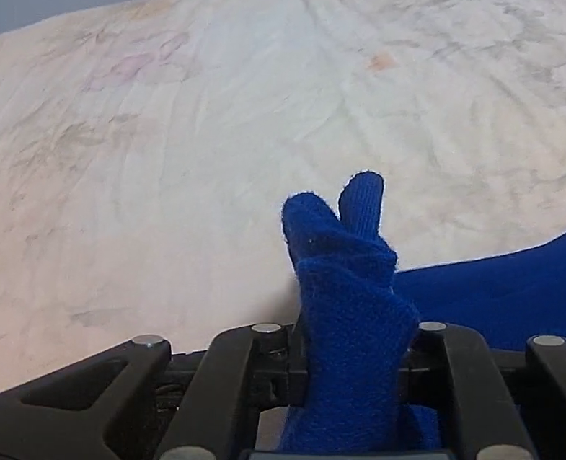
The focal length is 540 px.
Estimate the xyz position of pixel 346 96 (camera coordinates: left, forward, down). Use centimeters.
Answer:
(-4.5, 38.3, -9.7)

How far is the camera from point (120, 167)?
14.49 inches

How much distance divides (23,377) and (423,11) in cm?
43.2

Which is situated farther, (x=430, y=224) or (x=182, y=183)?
(x=182, y=183)

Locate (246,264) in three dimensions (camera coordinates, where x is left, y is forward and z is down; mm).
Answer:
(20, 298, 19)

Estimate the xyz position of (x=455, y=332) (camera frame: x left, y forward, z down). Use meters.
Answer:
(-0.033, 0.099, 0.020)

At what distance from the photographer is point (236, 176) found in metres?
0.35

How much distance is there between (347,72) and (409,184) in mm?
128

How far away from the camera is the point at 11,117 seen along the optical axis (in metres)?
0.44

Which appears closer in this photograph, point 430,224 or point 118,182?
point 430,224

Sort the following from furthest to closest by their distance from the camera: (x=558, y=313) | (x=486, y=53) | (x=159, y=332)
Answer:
1. (x=486, y=53)
2. (x=159, y=332)
3. (x=558, y=313)

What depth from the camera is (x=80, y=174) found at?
1.214ft

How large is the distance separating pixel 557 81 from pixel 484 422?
1.224ft

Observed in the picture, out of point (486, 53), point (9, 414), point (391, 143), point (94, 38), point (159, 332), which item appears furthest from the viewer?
point (94, 38)

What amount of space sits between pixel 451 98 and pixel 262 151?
5.54 inches

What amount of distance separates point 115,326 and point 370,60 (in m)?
0.28

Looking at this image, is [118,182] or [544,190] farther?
[118,182]

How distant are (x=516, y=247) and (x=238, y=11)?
360 millimetres

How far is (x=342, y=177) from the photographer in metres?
0.33

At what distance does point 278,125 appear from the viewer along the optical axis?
1.224 ft

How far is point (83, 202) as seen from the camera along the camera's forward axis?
1.146ft

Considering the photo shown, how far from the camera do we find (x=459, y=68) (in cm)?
38.7

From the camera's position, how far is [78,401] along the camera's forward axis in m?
0.08
